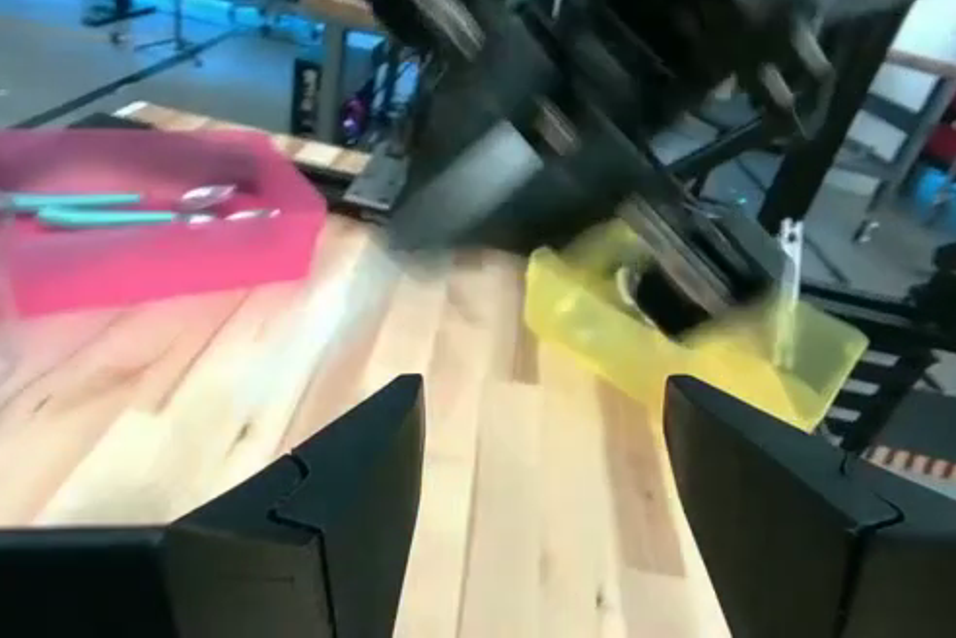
The TCP must translate sideways to align with the yellow tray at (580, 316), by 6.3 cm right.
The gripper's remaining advance to be level with the yellow tray is 37.9 cm.
